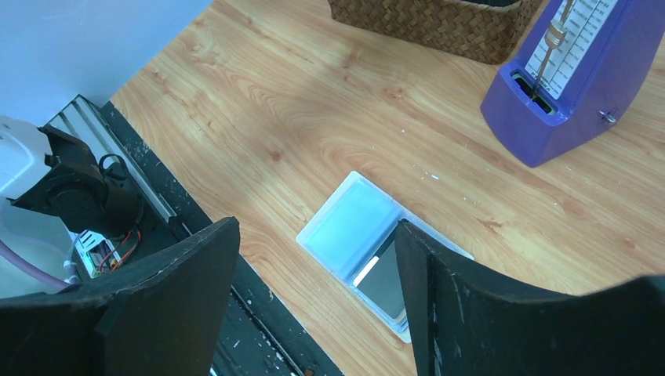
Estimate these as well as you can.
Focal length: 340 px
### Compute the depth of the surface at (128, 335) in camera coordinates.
~2.7 inches.

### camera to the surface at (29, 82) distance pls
~21.4 inches.

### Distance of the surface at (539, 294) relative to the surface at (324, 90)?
~16.6 inches.

